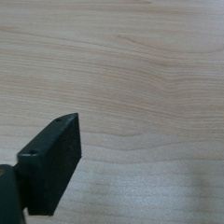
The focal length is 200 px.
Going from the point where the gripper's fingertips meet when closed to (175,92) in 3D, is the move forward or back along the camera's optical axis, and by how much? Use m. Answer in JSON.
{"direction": "forward", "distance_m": 0.035}

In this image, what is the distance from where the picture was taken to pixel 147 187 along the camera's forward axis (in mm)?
114

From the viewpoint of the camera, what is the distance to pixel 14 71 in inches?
6.84

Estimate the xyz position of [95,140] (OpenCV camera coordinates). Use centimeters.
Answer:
(-1.0, 1.8, 13.3)

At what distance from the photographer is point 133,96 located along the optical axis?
14.8 cm

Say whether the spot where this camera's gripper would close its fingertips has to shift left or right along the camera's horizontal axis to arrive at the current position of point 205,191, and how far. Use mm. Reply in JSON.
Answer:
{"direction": "right", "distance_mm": 31}

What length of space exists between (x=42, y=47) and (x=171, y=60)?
0.113 meters

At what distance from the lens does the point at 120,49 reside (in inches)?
6.89

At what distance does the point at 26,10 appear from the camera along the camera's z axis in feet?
0.713

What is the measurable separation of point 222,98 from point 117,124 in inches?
3.10

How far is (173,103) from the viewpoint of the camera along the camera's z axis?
141mm

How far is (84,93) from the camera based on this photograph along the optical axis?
0.154m

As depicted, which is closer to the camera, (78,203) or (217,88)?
(78,203)

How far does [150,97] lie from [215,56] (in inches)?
2.74

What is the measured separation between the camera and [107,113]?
143mm

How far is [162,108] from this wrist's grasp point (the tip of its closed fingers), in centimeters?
3.4

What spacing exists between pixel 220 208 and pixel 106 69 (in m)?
0.124

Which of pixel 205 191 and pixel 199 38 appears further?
pixel 199 38

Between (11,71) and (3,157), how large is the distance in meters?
0.074

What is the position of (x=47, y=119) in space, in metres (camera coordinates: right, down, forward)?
(-0.044, 0.005, 0.146)

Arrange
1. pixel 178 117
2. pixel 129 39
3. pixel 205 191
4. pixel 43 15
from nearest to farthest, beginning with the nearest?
pixel 205 191 < pixel 178 117 < pixel 129 39 < pixel 43 15

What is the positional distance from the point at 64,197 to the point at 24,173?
5.6 centimetres

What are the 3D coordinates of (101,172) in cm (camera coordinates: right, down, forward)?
(-0.6, 3.6, 12.3)

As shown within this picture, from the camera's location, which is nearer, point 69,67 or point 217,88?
point 217,88

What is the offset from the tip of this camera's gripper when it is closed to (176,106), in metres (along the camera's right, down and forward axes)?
(0.023, -0.012, 0.029)

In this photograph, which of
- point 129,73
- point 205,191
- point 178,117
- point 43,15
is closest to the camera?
point 205,191

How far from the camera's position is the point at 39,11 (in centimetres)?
21.4
